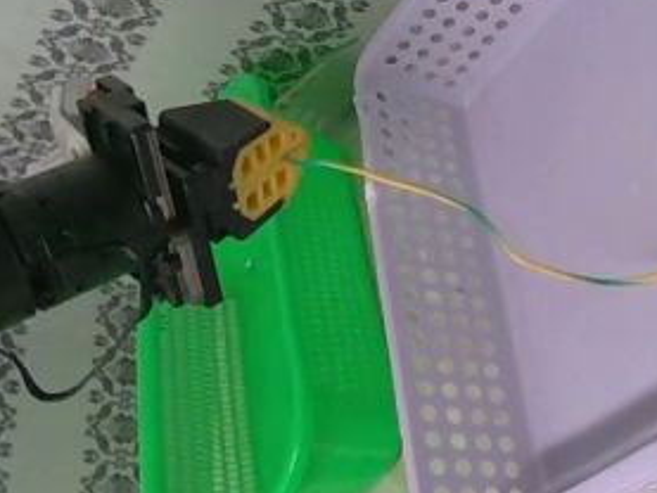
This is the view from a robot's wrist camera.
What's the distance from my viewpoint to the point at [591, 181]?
0.506 m
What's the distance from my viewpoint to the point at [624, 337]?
0.459 m
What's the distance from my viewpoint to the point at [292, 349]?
0.577 m
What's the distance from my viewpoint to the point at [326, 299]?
0.631 m
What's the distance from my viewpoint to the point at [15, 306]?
0.408 m
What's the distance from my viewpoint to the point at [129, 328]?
1.015 m
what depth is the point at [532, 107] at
0.569 m
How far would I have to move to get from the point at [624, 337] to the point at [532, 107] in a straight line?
0.174 m
